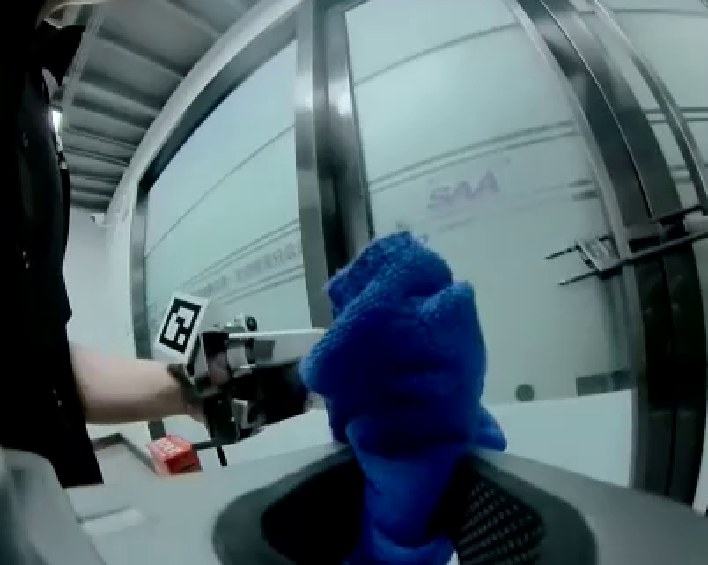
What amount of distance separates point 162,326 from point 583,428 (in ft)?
2.602

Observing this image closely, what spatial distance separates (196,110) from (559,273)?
2211 mm

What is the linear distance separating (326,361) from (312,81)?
1075 mm

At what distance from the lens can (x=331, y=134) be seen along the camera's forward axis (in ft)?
2.852

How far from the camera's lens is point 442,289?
0.083m

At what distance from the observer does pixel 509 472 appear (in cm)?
6.0

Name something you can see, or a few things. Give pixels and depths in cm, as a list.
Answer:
- blue cloth (400,393): 7.8 cm

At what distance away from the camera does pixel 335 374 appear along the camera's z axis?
0.081 metres

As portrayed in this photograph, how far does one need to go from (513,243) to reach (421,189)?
0.286m

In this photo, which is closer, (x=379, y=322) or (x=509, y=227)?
(x=379, y=322)

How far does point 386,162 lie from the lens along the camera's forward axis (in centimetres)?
76.3

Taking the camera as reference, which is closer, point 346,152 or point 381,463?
point 381,463

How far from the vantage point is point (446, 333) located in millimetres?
77

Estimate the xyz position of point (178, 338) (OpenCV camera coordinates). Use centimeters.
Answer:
(-17.5, 5.1, 24.6)

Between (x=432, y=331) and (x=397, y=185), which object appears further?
(x=397, y=185)

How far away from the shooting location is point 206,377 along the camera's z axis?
23.5 centimetres

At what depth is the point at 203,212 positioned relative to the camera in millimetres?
1401

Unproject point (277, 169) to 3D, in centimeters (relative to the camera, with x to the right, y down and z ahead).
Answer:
(-31.6, -45.3, 106.1)
